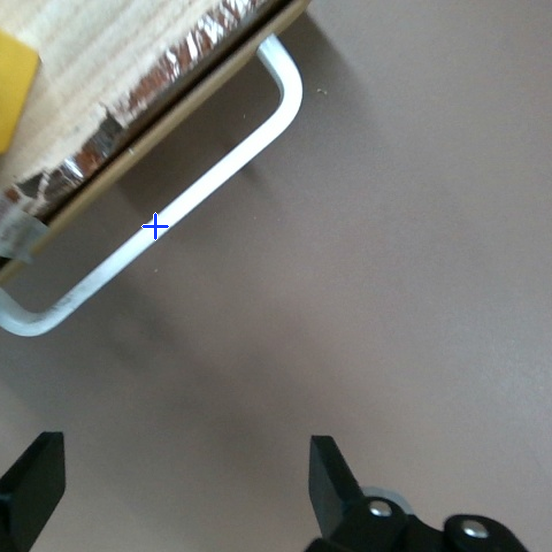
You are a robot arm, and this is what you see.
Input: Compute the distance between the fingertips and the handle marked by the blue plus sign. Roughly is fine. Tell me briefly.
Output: Close to 90 mm.
